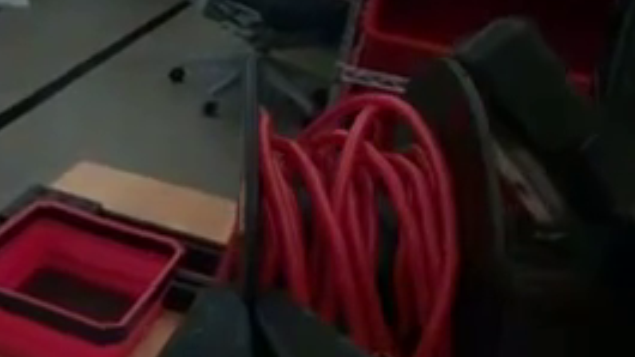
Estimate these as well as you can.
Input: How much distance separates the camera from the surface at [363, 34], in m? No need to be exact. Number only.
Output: 1.8
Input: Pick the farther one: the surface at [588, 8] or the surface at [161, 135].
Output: surface at [161, 135]
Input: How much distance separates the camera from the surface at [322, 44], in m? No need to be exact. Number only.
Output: 3.0
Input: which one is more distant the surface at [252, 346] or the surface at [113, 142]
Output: surface at [113, 142]
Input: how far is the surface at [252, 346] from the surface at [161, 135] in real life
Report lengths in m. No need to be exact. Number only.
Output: 2.8
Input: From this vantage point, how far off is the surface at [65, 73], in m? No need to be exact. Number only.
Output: 3.2
